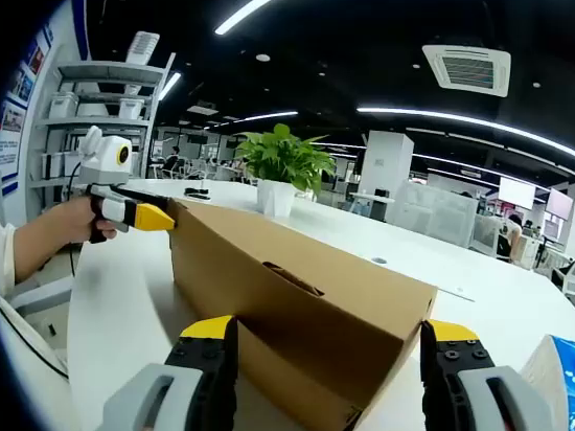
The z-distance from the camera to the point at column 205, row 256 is 16.9 centimeters.
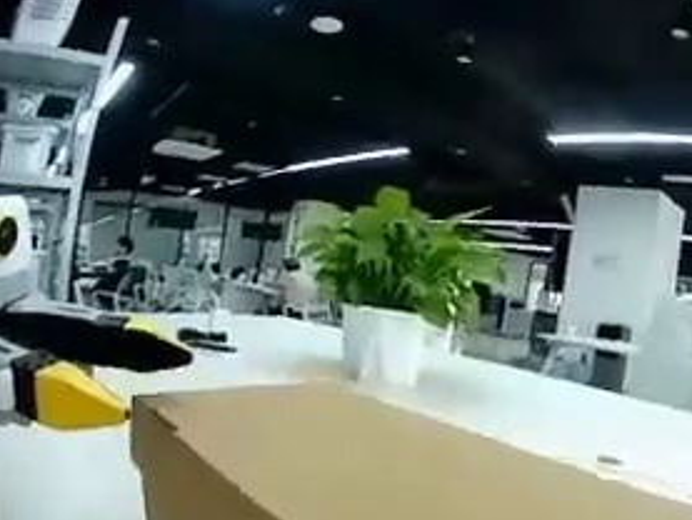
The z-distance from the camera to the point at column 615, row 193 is 503.4 centimeters.
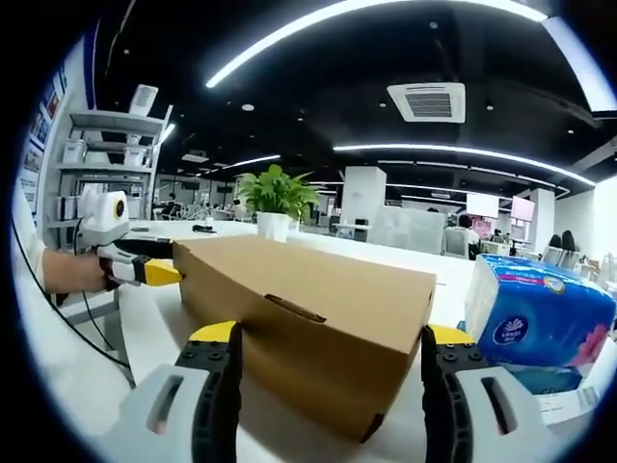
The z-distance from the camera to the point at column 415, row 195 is 540.9 centimeters.
